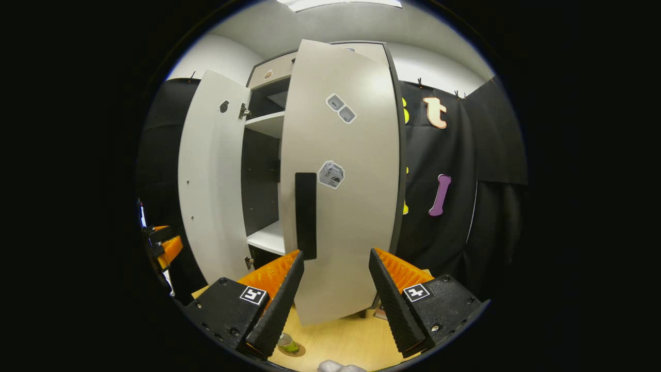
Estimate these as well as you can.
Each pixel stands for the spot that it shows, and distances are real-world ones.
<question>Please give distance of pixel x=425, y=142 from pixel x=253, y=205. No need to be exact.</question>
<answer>978 millimeters</answer>
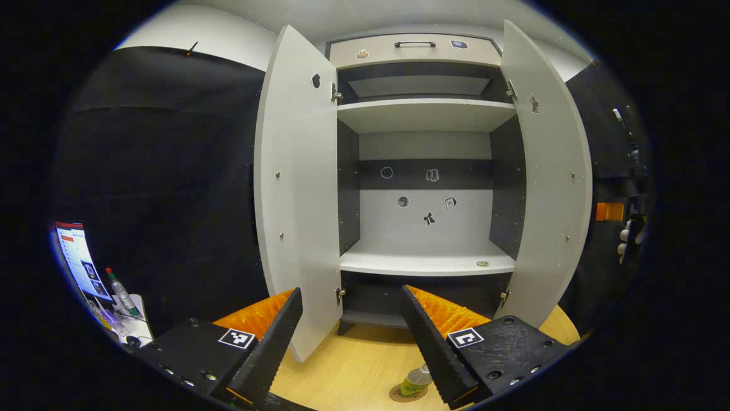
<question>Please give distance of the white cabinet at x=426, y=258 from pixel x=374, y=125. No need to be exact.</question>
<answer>467 millimeters</answer>
